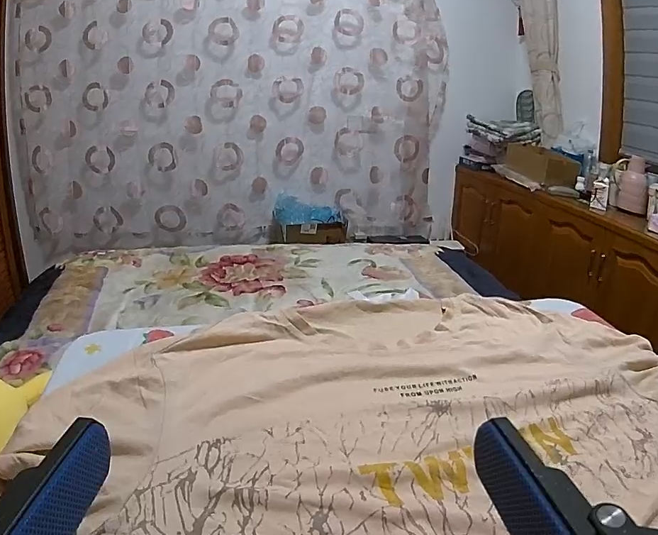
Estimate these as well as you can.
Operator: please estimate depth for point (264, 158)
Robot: roughly 2.05 metres
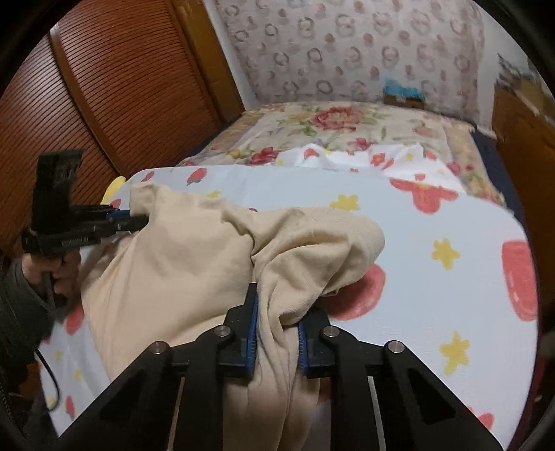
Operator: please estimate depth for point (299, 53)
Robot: roughly 1.32 metres
